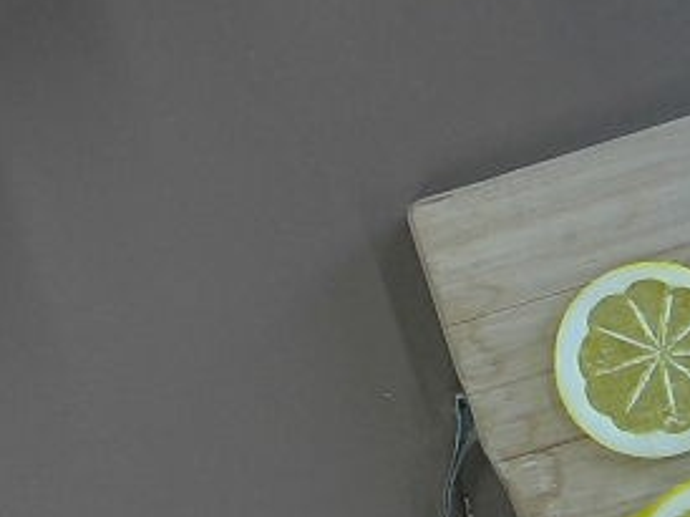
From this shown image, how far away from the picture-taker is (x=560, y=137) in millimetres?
389

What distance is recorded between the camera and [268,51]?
1.278 ft

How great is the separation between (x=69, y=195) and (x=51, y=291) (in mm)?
33

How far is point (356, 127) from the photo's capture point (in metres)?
0.389

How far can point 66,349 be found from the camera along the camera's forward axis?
38.4 cm

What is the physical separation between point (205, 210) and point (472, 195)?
8.7cm

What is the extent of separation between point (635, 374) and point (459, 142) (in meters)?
0.091

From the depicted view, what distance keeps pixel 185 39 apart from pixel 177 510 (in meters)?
0.157

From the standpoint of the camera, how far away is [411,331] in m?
0.385

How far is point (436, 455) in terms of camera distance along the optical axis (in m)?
0.383

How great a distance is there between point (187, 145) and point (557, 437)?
150 mm

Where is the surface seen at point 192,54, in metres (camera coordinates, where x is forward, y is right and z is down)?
(0.389, -0.051, -0.068)

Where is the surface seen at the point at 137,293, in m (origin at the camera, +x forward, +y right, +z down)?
(0.385, -0.069, 0.012)

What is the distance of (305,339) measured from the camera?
0.385 metres

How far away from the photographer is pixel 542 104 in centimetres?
38.9

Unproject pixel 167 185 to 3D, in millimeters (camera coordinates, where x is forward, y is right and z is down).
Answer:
(387, -59, -24)

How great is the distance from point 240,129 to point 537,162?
3.83 inches

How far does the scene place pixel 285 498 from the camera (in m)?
0.382
